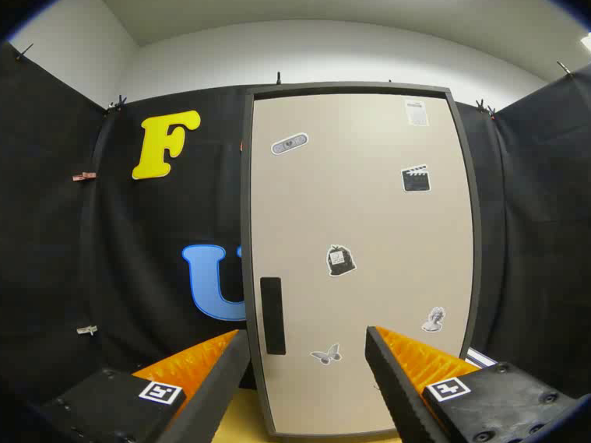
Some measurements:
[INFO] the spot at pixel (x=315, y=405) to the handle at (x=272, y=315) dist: 0.241 meters
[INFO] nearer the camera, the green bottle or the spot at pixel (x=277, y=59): Not in view
